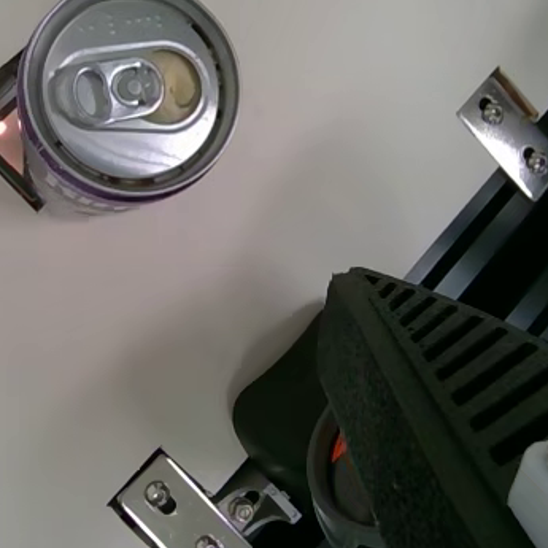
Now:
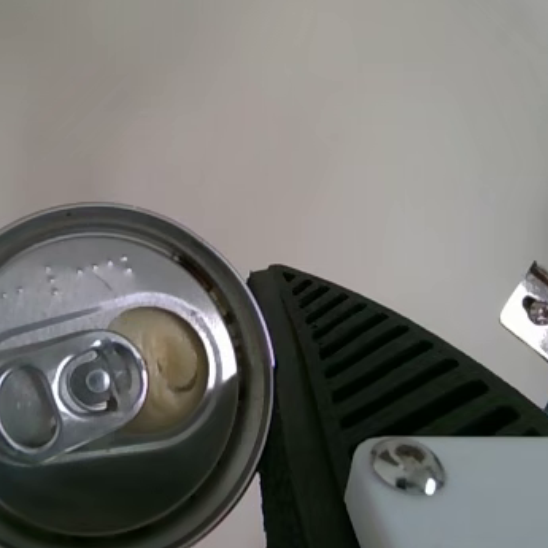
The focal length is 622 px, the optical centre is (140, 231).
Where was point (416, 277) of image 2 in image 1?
[392, 66]
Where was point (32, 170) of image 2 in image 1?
out of view
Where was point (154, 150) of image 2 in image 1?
out of view
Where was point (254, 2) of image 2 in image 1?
out of view
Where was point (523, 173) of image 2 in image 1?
out of view
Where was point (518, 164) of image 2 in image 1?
out of view
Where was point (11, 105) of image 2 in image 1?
out of view
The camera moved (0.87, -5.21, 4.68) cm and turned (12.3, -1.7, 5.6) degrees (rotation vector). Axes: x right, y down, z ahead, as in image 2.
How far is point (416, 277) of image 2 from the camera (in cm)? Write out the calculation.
In image 1: (392, 66)
Lens distortion: small
With the camera's turn undone = (392, 66) rotated by (-12.3, 1.7, -5.6) degrees = (393, 178)
Disparity in y = 178 - 277 = -99 px
Pixels from centre = 178 - 231 = -53 px
Depth = (focal length × move down - pixels from centre × move ahead) / disparity = (622 × (-5.21) - (-53) × 4.68) / (-99) = (-3240.62 - (-248.04)) / (-99) = -2992.58 / (-99) = 30.2 cm
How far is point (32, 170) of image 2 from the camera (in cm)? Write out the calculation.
In image 1: out of view, so can't triangulate
Depth by eye ≈ 27.8 cm
